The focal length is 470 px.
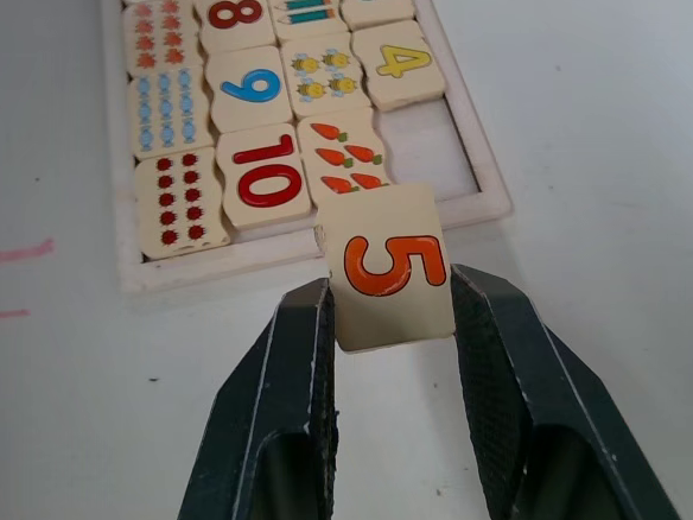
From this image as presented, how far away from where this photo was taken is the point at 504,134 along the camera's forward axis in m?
0.166

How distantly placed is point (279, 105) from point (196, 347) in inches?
3.45

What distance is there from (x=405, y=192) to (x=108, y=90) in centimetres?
12.9

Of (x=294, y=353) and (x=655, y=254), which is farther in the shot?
(x=655, y=254)

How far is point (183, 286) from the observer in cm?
14.6

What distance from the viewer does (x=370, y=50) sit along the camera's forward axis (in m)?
0.173

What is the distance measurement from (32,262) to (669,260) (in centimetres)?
20.7

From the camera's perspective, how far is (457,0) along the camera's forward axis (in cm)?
18.6

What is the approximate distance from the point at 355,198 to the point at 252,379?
0.051 m

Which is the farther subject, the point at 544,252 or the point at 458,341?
the point at 544,252

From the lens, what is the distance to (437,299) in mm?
98

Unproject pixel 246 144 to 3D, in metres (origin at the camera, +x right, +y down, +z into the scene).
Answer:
(-0.034, -0.040, 0.159)

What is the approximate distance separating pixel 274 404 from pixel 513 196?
123 millimetres

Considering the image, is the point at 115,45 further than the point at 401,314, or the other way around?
the point at 115,45

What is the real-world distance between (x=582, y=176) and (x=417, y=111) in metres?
0.062

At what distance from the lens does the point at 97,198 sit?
15.6 centimetres

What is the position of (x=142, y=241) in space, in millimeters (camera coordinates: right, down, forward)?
(-65, -6, 148)

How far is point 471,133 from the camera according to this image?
0.165 metres

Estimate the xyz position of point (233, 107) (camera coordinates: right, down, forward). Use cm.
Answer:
(-4.0, -5.4, 16.4)

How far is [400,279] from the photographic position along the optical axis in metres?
0.099

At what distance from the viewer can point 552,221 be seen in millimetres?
155

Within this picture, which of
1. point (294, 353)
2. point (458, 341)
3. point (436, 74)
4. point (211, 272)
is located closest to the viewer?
point (294, 353)

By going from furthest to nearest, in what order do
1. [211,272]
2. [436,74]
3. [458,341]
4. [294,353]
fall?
[436,74], [211,272], [458,341], [294,353]
